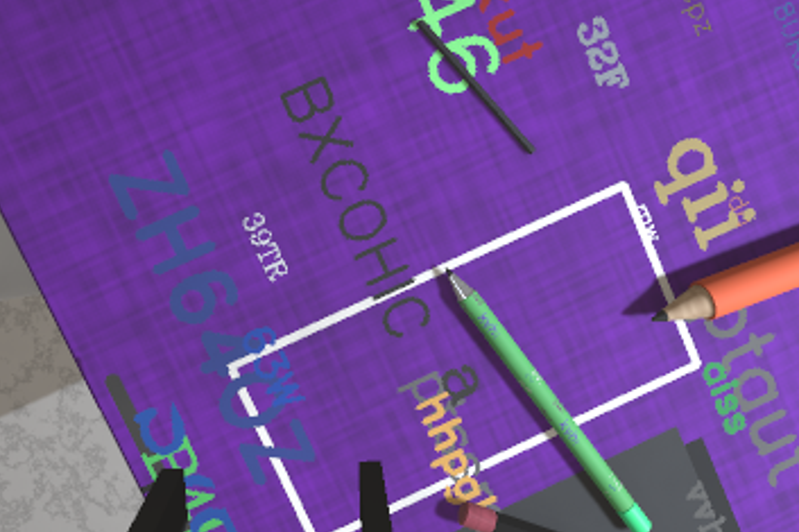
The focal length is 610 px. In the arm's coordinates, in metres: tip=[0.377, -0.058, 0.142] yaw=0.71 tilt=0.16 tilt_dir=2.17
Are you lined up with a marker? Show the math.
Marker: pixel (784, 270)
Where the gripper would land: (289, 411)
Offset right in the picture ≈ 0.211 m
Offset up in the picture ≈ 0.056 m
Picture right, in the arm's axes = (cos(yaw), sin(yaw)) = (cos(0.71), sin(0.71)) = (0.758, 0.652)
Picture up, in the arm's axes = (-sin(yaw), cos(yaw)) = (-0.652, 0.758)
Move = offset right × picture right + offset up × picture up = 0.211 × (0.758, 0.652) + 0.056 × (-0.652, 0.758) = (0.123, 0.180) m
Target = tip + move = (0.377, -0.058) + (0.123, 0.180) = (0.500, 0.122) m
Length of the move = √(0.123² + 0.180²) = 0.218 m
Lined up (within 0.02 m)? 0.218 ≥ 0.02, so no
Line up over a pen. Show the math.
Pen: pixel (548, 406)
Where the gripper would land: (289, 411)
Offset right in the picture ≈ 0.113 m
Offset up in the picture ≈ 0.001 m
Picture right, in the arm's axes = (cos(yaw), sin(yaw)) = (cos(0.71), sin(0.71)) = (0.758, 0.652)
Picture up, in the arm's axes = (-sin(yaw), cos(yaw)) = (-0.652, 0.758)
Move = offset right × picture right + offset up × picture up = 0.113 × (0.758, 0.652) + 0.001 × (-0.652, 0.758) = (0.085, 0.074) m
Target = tip + move = (0.377, -0.058) + (0.085, 0.074) = (0.462, 0.016) m
Length of the move = √(0.085² + 0.074²) = 0.113 m
Lined up before moving (within 0.02 m)? 0.113 ≥ 0.02, so no
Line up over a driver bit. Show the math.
Driver bit: pixel (476, 87)
Where the gripper would land: (289, 411)
Offset right in the picture ≈ 0.083 m
Offset up in the picture ≈ 0.137 m
Picture right, in the arm's axes = (cos(yaw), sin(yaw)) = (cos(0.71), sin(0.71)) = (0.758, 0.652)
Picture up, in the arm's axes = (-sin(yaw), cos(yaw)) = (-0.652, 0.758)
Move = offset right × picture right + offset up × picture up = 0.083 × (0.758, 0.652) + 0.137 × (-0.652, 0.758) = (-0.026, 0.158) m
Target = tip + move = (0.377, -0.058) + (-0.026, 0.158) = (0.351, 0.100) m
Length of the move = √((-0.026)² + 0.158²) = 0.160 m
Lined up before moving (within 0.02 m)? 0.160 ≥ 0.02, so no
